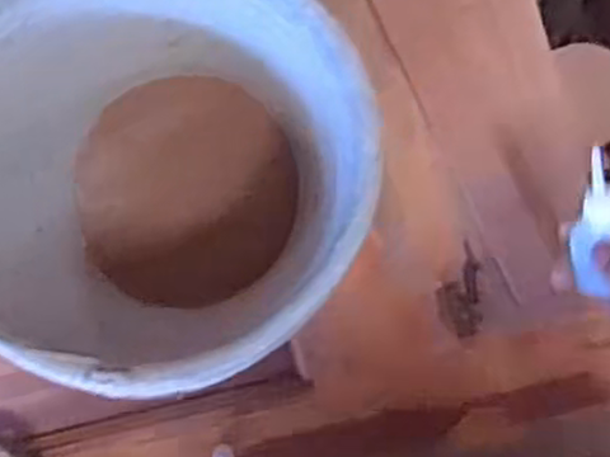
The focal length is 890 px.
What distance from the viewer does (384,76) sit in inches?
24.71

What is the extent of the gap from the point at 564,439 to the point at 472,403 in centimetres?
6.2

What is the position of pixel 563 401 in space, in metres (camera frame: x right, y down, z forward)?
(0.166, 0.114, 0.598)

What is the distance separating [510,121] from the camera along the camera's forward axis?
61.5cm

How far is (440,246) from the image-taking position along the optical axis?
0.614 meters

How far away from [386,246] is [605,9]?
49.7 centimetres

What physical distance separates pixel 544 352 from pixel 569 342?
0.017m

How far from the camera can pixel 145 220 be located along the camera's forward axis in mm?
653

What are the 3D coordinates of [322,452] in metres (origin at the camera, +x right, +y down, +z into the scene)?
(0.011, 0.155, 0.611)

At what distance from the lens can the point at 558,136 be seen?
24.55 inches

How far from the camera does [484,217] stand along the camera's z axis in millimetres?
612

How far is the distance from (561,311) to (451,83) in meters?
0.167

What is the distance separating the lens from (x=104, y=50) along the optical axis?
552 mm

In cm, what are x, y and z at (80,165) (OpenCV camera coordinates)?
(-17.5, -4.9, 67.8)

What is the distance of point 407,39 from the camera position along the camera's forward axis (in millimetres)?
625

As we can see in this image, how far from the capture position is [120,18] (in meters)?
0.539

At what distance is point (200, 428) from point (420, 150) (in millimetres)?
241

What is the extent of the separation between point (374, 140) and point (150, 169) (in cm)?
26.1
